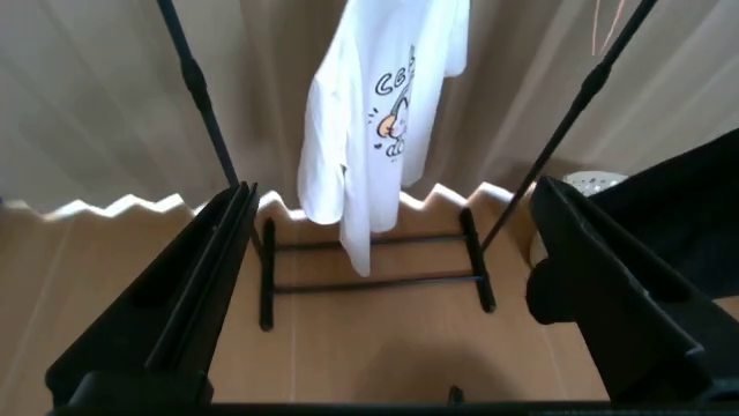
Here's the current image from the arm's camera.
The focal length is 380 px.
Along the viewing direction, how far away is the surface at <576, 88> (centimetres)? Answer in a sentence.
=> The z-distance from the camera to the surface at <576, 88> is 105.2 centimetres.
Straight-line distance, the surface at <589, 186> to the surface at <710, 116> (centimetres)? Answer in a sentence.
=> A string stretched from the surface at <589, 186> to the surface at <710, 116> would measure 42.3 centimetres.
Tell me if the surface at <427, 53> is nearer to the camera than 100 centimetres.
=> Yes
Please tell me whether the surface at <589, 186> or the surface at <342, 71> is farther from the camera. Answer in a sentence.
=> As for the surface at <589, 186> and the surface at <342, 71>, the farther away is the surface at <589, 186>.
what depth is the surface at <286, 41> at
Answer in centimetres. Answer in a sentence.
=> Along the camera's viewing axis, the surface at <286, 41> is 84.5 centimetres out.
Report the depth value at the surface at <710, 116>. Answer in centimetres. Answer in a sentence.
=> From where the picture was taken, the surface at <710, 116> is about 119.4 centimetres away.
